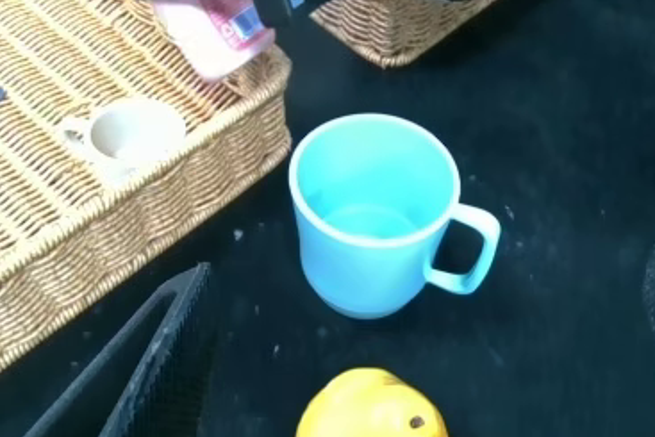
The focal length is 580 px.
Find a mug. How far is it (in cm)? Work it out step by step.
Pixel: (373, 173)
Endpoints: (366, 114), (413, 294)
Size in the image = √((413 - 366)² + (294 - 114)²) = 186 px
True size ≈ 9.5 cm
Distance = focal length × true size / size in the image = 580 × 9.5 / 186 = 29.6 cm
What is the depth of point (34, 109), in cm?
37.7
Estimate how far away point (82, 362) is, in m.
0.312
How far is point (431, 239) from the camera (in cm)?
26.9
